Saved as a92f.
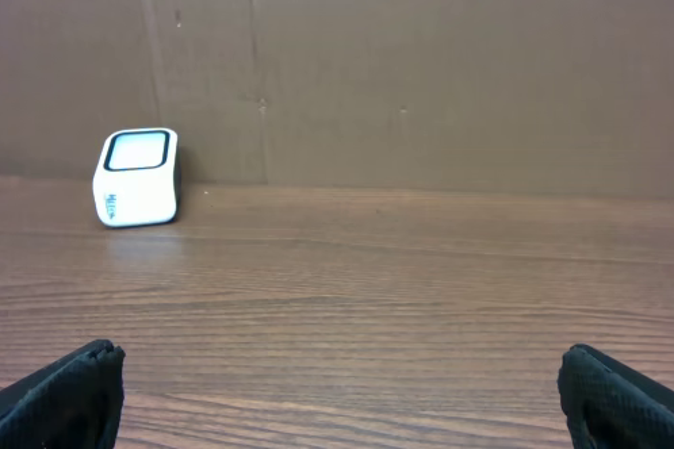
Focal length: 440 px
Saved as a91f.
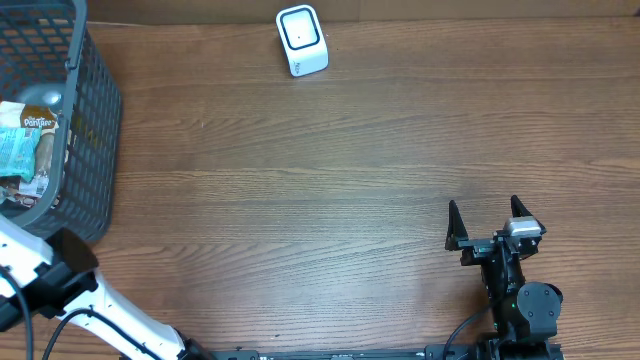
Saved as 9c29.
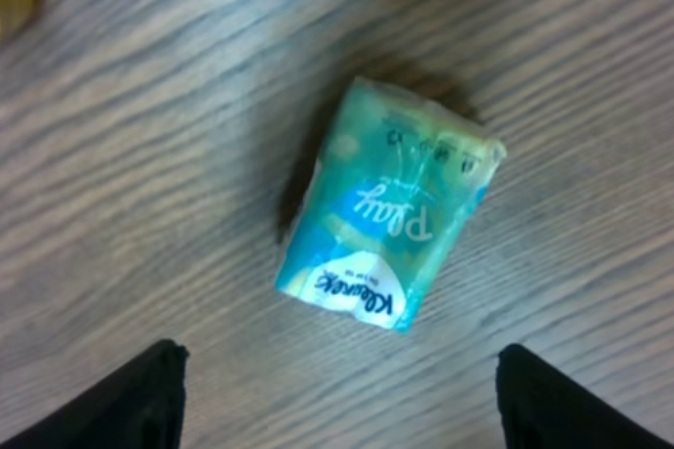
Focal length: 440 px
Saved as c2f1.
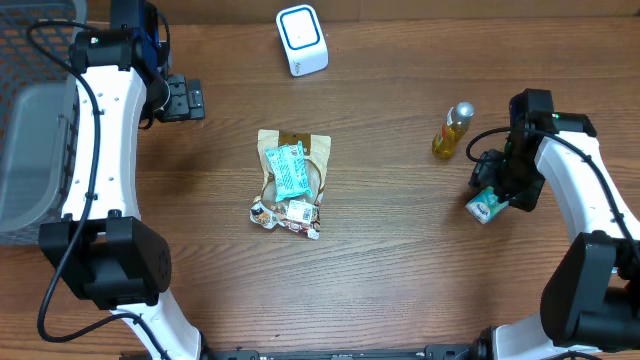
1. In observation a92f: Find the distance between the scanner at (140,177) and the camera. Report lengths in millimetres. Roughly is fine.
509 millimetres
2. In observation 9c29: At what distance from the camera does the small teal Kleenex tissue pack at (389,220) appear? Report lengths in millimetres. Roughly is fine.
135 millimetres
